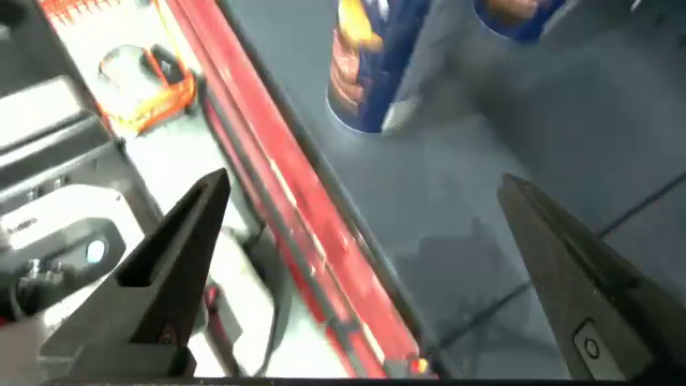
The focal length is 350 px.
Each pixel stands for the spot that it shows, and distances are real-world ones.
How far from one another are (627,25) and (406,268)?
28.0 cm

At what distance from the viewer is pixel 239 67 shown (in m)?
0.276

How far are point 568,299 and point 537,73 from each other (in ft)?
0.827

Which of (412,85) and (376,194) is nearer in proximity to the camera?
(412,85)

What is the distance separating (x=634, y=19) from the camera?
11.28 inches

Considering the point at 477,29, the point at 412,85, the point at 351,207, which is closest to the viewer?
the point at 412,85

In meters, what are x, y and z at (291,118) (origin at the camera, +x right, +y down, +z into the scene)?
(-0.038, -0.054, 0.256)

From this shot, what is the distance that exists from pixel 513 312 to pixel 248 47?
10.58 inches

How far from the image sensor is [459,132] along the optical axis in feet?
0.846

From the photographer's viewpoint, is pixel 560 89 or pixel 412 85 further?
pixel 560 89

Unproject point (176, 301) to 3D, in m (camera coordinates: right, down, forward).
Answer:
(-0.039, 0.025, 0.081)

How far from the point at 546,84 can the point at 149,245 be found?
300mm

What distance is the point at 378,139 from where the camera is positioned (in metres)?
0.251

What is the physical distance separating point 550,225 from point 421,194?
0.489 ft

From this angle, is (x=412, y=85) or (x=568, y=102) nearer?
(x=412, y=85)

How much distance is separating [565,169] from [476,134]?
0.069 m

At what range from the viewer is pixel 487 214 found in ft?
0.784

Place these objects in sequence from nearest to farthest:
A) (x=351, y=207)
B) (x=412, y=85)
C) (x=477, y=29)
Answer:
(x=412, y=85) → (x=351, y=207) → (x=477, y=29)

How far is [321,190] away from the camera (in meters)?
0.244

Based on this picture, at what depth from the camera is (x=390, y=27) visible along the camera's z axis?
0.490ft

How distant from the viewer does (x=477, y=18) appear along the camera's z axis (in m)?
0.294

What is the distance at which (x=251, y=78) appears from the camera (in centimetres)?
27.1

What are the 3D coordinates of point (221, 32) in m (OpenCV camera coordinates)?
(-0.099, -0.130, 0.284)
